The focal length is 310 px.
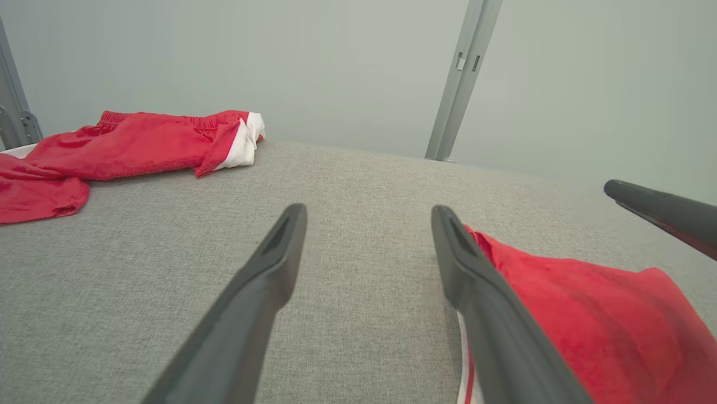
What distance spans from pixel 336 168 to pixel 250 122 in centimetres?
12.8

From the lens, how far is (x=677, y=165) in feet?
2.862

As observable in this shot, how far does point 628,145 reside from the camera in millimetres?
831

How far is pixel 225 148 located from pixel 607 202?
0.531 m

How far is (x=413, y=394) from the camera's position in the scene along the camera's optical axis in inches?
7.41

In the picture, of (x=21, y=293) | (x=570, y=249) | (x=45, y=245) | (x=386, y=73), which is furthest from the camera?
(x=386, y=73)

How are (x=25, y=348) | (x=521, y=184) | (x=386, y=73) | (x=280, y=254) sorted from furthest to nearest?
(x=386, y=73), (x=521, y=184), (x=25, y=348), (x=280, y=254)

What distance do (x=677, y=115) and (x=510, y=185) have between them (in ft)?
2.469

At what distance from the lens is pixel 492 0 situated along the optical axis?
0.639m

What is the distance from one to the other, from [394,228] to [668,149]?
1.014m

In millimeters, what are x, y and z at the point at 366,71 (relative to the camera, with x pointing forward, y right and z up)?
(695, 18, 296)

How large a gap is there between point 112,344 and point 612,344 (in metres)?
0.303

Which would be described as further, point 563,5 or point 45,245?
point 563,5

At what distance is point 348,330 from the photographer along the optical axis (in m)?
0.213

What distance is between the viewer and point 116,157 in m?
0.296

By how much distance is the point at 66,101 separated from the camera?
2.268 ft

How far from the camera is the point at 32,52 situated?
63.1cm

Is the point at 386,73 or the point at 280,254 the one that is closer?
the point at 280,254

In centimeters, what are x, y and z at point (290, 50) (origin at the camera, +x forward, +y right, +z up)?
(66.6, -14.6, 32.9)

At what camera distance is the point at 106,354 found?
17.7cm

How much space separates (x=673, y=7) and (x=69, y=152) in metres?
1.158

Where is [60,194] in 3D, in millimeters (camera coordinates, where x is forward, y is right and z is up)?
(270, -269, 6)

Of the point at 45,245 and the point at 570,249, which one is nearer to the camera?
the point at 45,245
